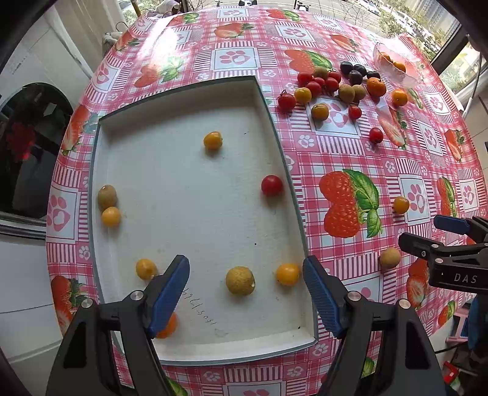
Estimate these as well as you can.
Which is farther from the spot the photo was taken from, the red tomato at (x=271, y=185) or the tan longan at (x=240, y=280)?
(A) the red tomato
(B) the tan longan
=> A
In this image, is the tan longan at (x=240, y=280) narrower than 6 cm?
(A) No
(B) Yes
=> B
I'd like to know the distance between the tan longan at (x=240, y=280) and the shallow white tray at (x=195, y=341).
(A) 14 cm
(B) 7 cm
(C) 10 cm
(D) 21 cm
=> C
